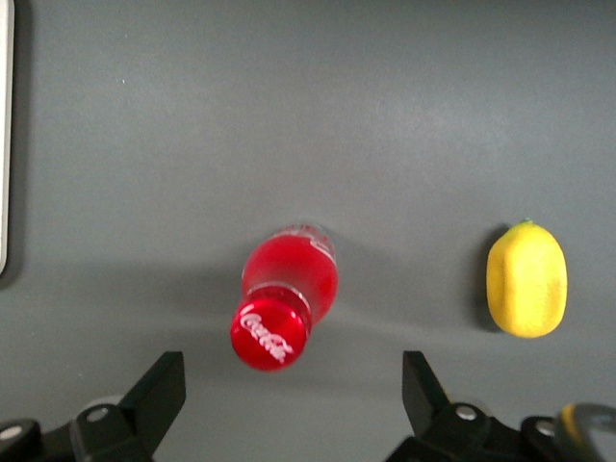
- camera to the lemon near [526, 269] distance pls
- about 10 inches
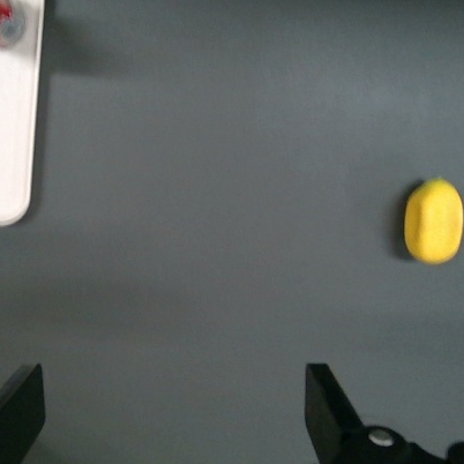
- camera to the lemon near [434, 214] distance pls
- about 17 inches
